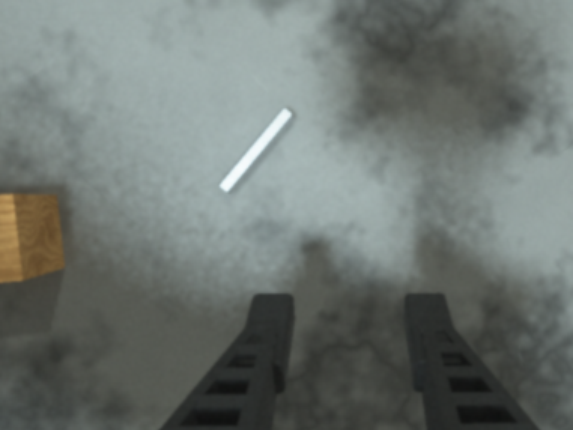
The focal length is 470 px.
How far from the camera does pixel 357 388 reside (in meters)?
0.185

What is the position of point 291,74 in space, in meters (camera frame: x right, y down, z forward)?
(0.002, -0.053, 0.181)

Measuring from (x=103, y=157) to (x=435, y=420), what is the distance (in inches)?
5.81

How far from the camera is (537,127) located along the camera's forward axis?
0.588ft

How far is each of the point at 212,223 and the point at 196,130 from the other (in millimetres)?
35

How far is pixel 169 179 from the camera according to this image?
0.602 feet

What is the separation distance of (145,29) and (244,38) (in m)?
0.035

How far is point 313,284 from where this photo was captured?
0.184 metres

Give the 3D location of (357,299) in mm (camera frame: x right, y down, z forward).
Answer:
(28, 34, 184)

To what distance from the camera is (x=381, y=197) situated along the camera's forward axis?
182mm

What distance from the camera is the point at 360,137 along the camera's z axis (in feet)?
0.595

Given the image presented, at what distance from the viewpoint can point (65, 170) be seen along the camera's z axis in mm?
184

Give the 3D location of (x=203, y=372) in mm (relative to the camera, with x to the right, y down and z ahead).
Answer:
(-31, 60, 186)

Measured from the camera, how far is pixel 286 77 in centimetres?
18.1

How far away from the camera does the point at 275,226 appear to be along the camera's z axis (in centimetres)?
18.3
